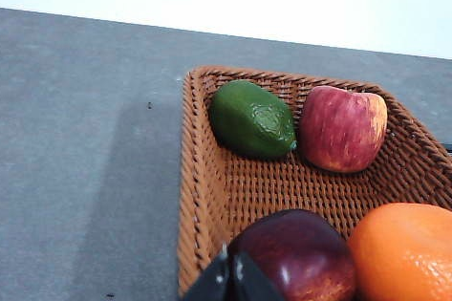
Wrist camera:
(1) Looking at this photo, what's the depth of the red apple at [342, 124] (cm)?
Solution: Looks like 33.7 centimeters.
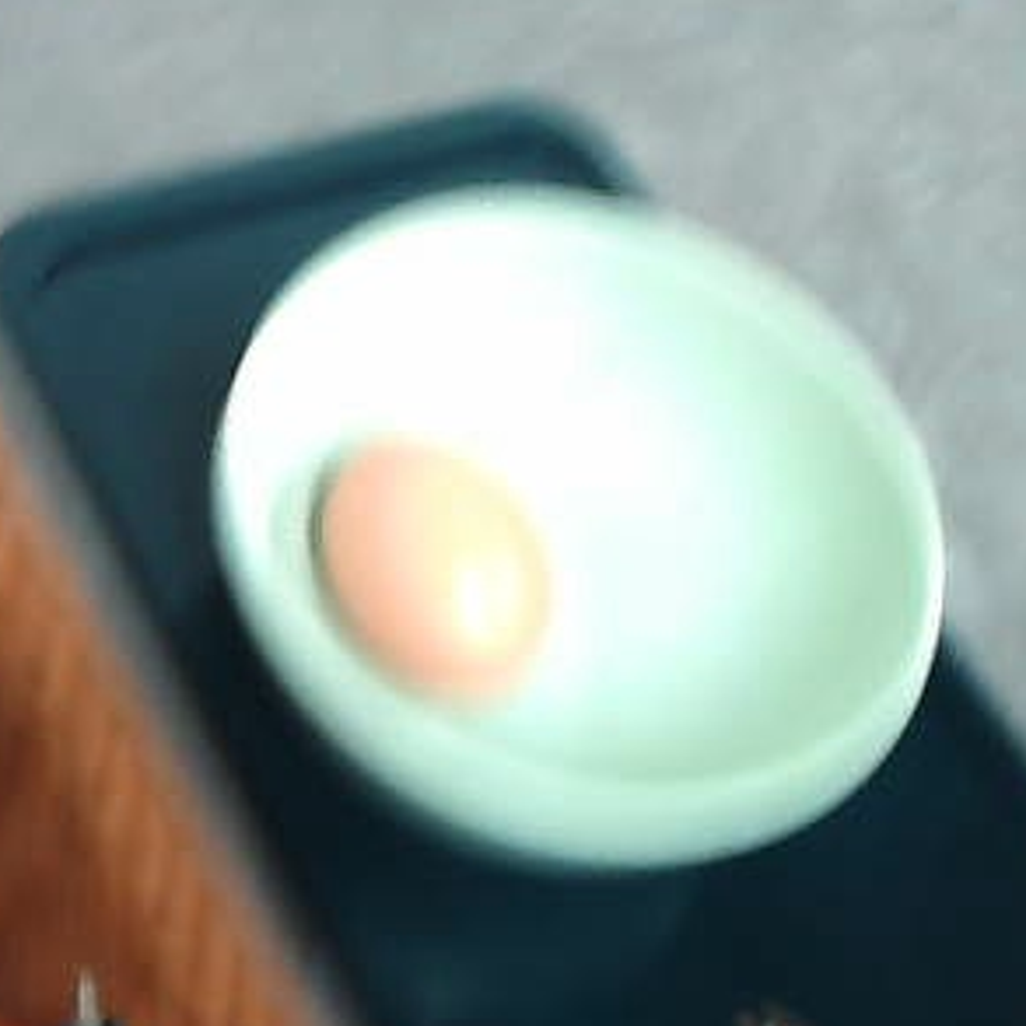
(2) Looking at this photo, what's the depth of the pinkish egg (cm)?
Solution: Looks like 32.5 centimeters.
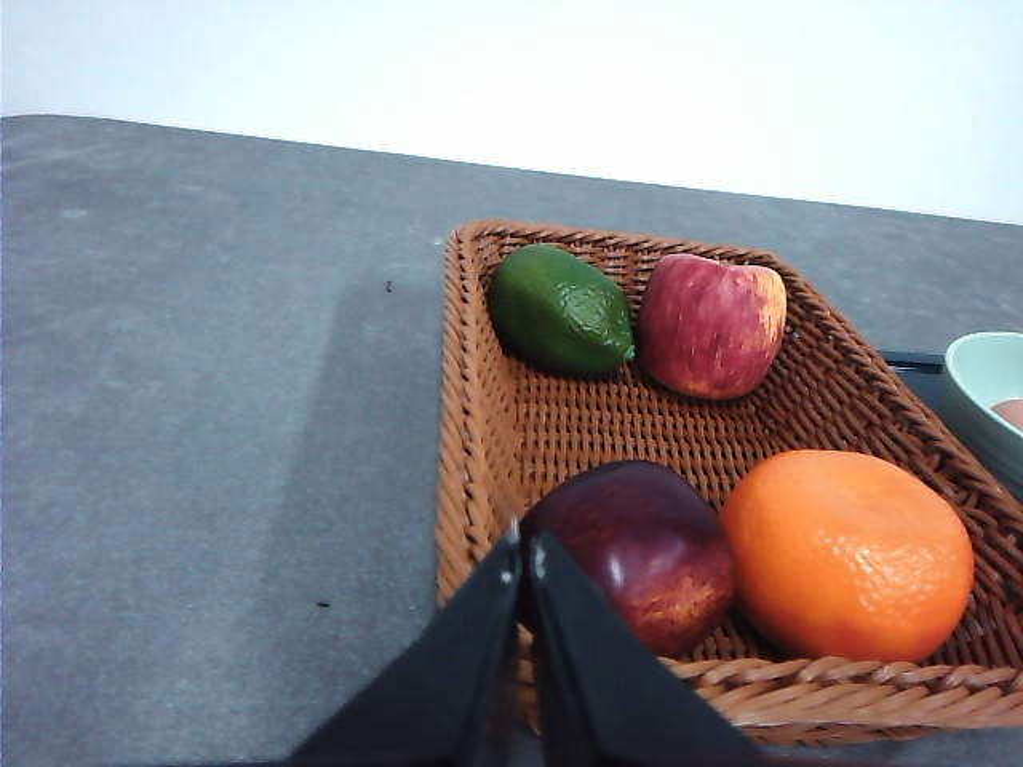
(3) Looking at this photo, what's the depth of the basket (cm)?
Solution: Looks like 33.7 centimeters.
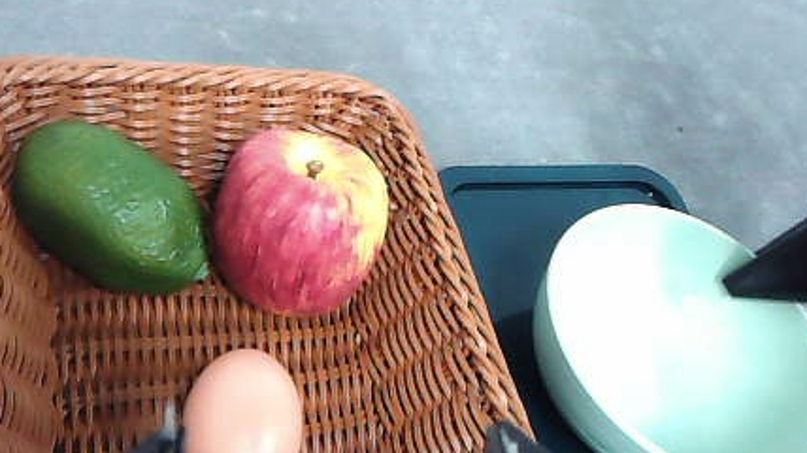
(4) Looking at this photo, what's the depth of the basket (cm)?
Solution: Looks like 33.2 centimeters.
